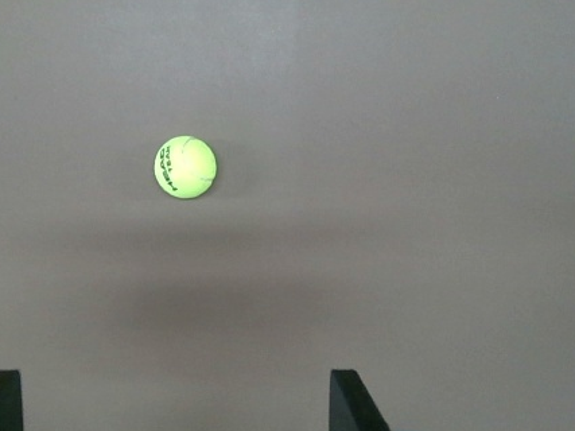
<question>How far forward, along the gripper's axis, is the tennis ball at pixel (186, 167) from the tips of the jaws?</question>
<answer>379 mm more.</answer>
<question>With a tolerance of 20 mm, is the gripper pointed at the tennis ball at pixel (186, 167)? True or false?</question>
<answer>false</answer>
